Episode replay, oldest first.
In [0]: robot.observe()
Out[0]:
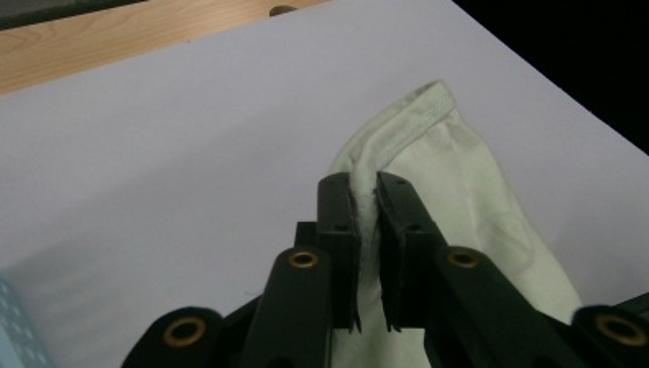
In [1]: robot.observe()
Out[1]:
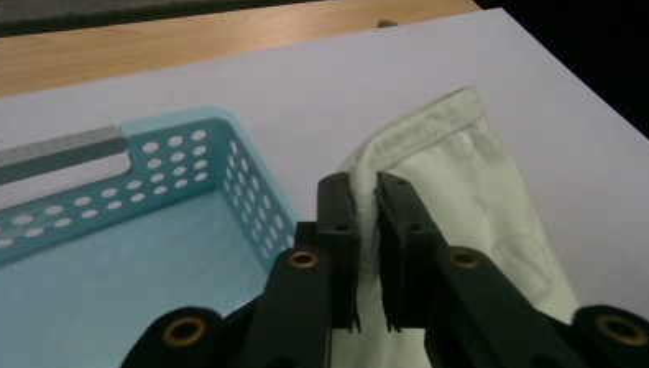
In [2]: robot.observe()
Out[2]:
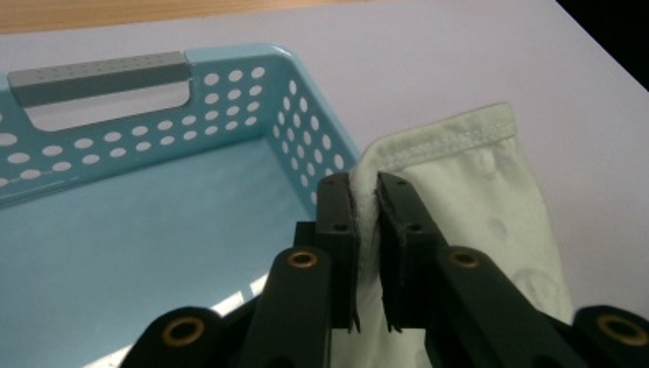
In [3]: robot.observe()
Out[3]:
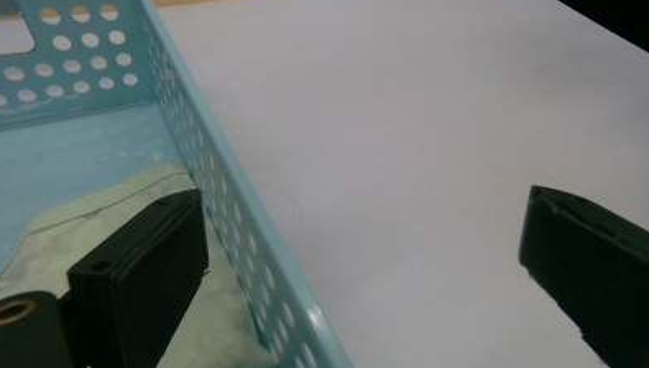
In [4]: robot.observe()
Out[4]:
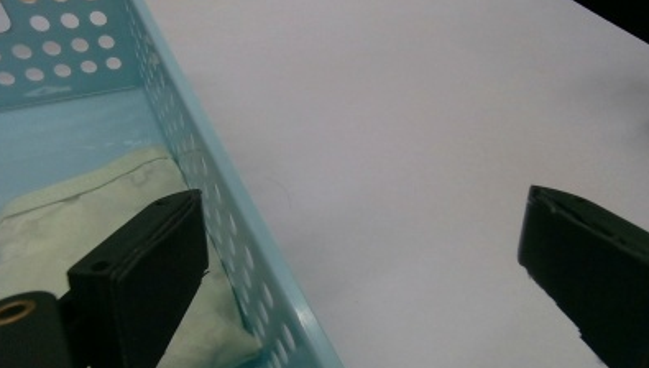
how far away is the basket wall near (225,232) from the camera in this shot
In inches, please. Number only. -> 5.8
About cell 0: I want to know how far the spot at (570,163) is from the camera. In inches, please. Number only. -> 16.3
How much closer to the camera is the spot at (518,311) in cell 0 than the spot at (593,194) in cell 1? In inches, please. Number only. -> 14.7
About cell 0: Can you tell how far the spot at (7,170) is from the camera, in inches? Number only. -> 9.5
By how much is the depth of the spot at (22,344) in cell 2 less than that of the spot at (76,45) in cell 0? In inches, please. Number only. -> 6.1
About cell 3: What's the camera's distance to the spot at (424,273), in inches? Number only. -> 8.6
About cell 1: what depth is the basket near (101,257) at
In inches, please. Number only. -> 9.3
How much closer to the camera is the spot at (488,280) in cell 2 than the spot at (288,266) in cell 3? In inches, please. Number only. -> 2.1
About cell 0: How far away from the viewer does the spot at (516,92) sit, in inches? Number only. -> 18.2
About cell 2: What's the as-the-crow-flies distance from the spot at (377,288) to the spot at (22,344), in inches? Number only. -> 7.6
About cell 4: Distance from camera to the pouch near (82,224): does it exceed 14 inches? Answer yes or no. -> no
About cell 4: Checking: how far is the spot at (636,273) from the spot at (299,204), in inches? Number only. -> 7.0
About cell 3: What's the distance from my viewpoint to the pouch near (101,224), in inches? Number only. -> 7.3
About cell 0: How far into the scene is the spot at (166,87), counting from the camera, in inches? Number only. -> 12.3
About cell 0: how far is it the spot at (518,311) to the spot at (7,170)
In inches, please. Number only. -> 12.2
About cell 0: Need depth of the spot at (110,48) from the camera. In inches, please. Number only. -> 13.4
